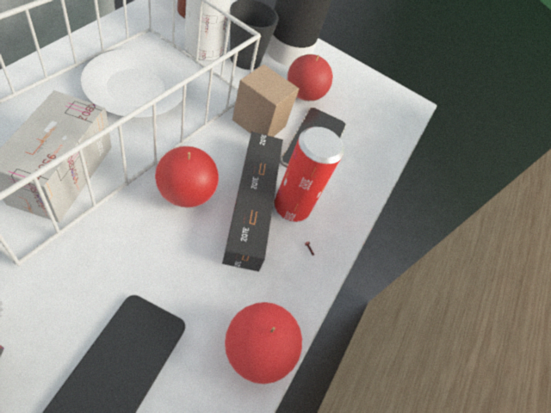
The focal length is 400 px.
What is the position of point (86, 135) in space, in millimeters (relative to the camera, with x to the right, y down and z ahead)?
(-216, -81, 459)

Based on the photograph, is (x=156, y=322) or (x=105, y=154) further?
(x=105, y=154)

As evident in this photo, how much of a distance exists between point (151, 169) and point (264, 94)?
7.23 inches

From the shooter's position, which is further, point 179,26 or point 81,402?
point 179,26

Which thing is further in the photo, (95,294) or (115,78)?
(115,78)

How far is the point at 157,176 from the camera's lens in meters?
0.478

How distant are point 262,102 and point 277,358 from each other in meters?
0.338

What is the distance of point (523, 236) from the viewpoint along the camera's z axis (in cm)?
62.2

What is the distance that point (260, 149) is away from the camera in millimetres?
550

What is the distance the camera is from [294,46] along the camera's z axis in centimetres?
68.9

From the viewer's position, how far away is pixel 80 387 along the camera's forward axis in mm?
376

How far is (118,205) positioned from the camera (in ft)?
1.630

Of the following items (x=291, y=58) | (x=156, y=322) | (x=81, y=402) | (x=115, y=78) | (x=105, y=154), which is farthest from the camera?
(x=291, y=58)

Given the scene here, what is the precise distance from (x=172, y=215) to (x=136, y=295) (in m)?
0.113

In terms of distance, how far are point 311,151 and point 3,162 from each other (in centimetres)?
31.9

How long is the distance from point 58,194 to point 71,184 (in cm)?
2.5

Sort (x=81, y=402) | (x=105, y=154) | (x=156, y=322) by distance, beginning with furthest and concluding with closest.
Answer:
(x=105, y=154), (x=156, y=322), (x=81, y=402)

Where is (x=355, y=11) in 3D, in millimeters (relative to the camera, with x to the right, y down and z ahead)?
(479, -1161, 2394)

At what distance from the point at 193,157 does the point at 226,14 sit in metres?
0.238

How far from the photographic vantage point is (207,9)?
60.1 cm

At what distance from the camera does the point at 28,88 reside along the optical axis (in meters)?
0.558

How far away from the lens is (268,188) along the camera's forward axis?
517 mm

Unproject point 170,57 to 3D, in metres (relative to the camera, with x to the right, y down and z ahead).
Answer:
(-0.173, -0.247, 0.666)
